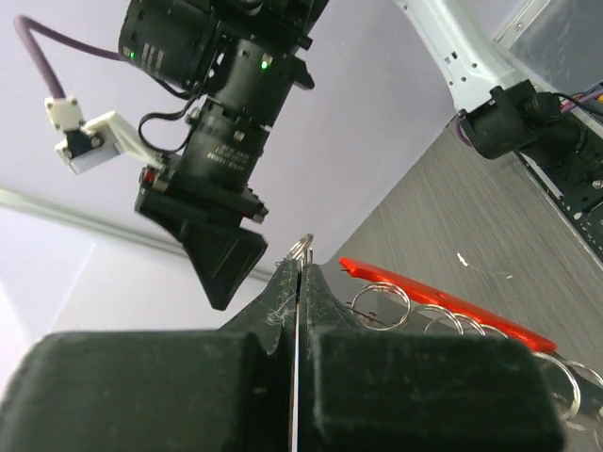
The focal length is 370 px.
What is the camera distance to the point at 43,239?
860mm

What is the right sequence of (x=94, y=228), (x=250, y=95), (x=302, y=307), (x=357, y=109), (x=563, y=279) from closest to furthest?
1. (x=302, y=307)
2. (x=250, y=95)
3. (x=563, y=279)
4. (x=357, y=109)
5. (x=94, y=228)

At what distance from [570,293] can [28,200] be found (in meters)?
1.074

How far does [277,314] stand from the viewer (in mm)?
90

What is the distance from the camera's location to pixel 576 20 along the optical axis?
530mm

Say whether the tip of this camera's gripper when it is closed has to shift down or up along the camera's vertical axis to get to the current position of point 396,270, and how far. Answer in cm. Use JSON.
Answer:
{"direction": "down", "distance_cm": 6.7}

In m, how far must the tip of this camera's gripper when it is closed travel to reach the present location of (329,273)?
0.842

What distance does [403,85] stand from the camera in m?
0.732

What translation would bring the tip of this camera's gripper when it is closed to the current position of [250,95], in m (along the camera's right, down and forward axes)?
(-0.035, -0.112, 0.114)

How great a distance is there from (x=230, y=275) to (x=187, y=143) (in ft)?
0.359

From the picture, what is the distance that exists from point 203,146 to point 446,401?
0.860ft

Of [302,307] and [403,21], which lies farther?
[403,21]

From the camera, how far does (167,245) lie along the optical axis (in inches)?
39.66

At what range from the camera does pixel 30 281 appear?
32.71 inches

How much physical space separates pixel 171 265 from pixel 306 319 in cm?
97.8

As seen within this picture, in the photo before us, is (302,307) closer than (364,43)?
Yes

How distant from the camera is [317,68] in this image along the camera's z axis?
0.703 m

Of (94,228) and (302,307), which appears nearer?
(302,307)

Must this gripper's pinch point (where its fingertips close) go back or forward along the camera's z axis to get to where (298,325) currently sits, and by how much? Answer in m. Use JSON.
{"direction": "back", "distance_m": 0.065}

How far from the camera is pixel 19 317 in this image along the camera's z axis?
81.5 cm

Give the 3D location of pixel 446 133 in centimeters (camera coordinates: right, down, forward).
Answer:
(28.6, -18.8, 72.8)

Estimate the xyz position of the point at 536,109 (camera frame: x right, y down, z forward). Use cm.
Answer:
(25.7, -13.0, 40.0)

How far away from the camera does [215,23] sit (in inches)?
9.61

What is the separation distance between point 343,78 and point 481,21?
263 mm

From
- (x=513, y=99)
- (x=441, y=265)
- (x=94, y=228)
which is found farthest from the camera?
(x=94, y=228)

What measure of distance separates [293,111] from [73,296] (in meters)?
0.639

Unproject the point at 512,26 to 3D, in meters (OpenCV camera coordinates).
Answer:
(0.371, -0.355, 0.643)
